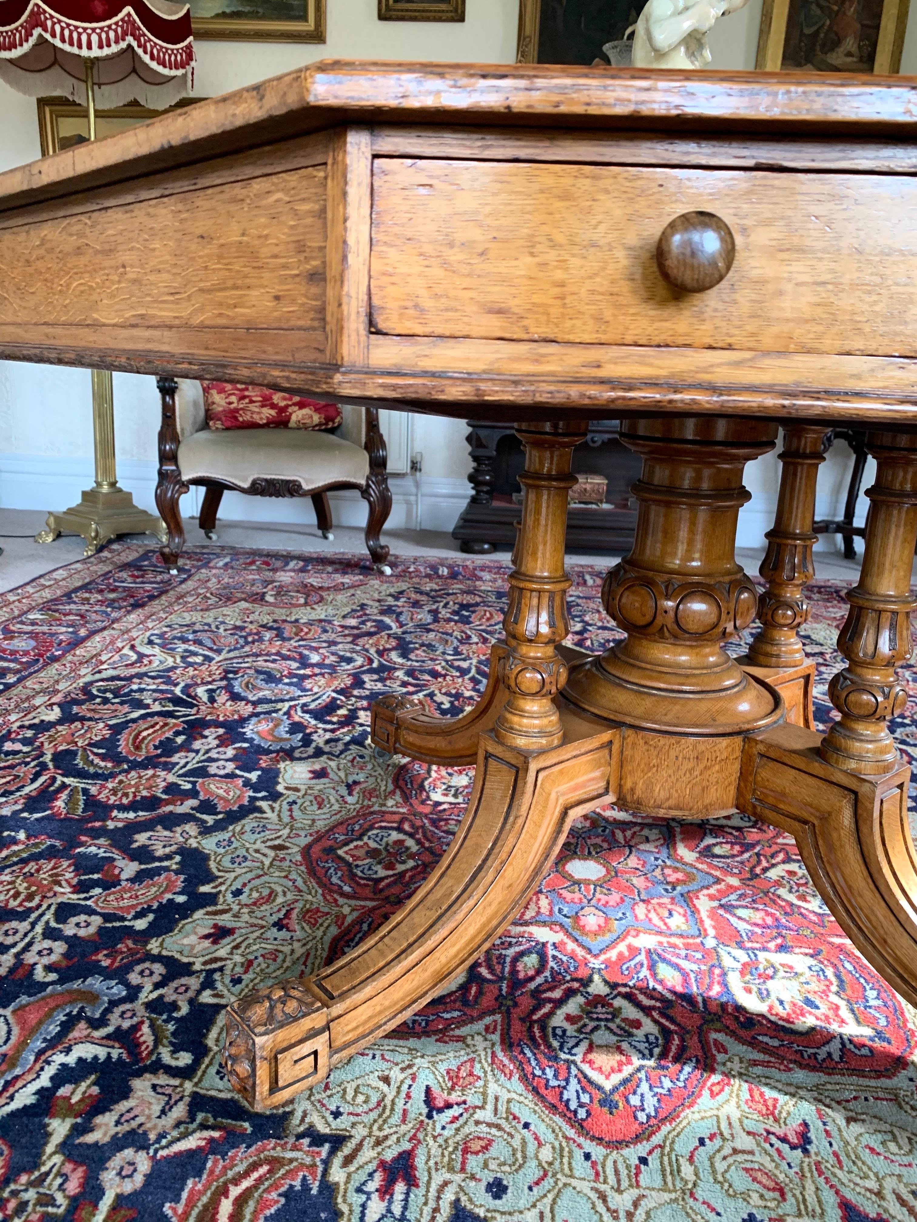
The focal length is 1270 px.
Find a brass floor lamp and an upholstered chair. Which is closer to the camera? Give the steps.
Brass floor lamp: at (105, 491), depth: about 346.6 cm
Upholstered chair: at (262, 468), depth: about 305.8 cm
Compare the depths: 305.8 < 346.6
Closer to the camera: upholstered chair
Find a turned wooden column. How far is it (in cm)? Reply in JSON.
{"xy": [538, 592], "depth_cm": 143.5}
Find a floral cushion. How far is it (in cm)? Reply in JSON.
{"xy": [264, 408], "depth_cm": 331.1}
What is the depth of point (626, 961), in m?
1.498
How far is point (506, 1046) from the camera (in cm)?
137.8
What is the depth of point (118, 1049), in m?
1.354
